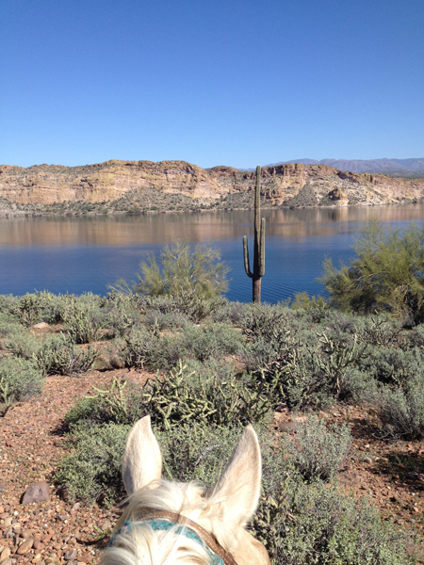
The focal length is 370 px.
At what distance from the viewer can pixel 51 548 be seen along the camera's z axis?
8.10 feet

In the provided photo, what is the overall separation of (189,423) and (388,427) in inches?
80.9

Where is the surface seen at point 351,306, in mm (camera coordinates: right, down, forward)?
(5446, 935, 14289)

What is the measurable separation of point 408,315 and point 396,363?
7132 millimetres

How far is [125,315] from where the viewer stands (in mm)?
7793

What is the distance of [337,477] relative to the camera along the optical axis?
3.03 metres

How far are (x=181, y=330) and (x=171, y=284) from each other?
7425 mm

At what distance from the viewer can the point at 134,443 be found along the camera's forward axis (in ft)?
3.79

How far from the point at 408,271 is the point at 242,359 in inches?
385

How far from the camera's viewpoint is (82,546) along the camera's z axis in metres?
2.50

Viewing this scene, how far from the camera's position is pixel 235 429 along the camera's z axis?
330 cm

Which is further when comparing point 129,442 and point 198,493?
point 129,442

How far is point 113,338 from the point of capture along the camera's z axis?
24.4 ft

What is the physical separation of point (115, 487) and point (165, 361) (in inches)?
96.1

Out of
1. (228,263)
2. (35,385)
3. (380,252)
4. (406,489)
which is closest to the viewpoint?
(406,489)

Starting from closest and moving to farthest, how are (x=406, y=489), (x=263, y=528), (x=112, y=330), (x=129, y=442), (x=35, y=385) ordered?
(x=129, y=442) < (x=263, y=528) < (x=406, y=489) < (x=35, y=385) < (x=112, y=330)

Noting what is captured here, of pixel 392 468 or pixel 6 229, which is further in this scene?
pixel 6 229

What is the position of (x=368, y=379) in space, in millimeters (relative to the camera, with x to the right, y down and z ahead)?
(2098, 1292, 4910)

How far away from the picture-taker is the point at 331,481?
289 centimetres

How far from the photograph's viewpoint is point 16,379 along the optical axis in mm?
4711

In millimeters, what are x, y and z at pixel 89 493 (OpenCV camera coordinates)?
(-965, 1673, 2904)

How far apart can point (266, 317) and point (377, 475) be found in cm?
418
